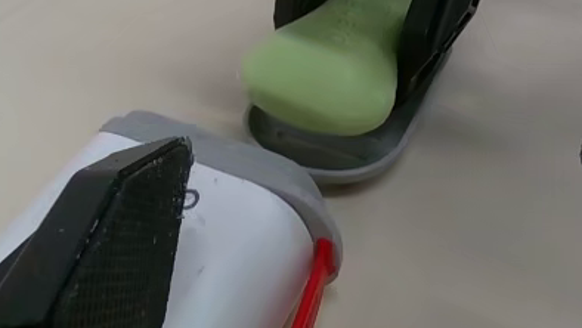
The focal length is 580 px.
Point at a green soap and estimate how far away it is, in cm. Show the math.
Position in the image: (325, 50)
Edge pixels: (269, 36), (394, 59)
Size in the image = √((394 - 269)² + (59 - 36)²) = 127 px
True size ≈ 3.8 cm
Depth = focal length × true size / size in the image = 580 × 3.8 / 127 = 17.4 cm
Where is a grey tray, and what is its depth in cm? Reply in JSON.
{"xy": [322, 160], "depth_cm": 17.3}
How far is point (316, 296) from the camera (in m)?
0.135
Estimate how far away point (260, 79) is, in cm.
16.8
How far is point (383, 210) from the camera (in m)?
0.162
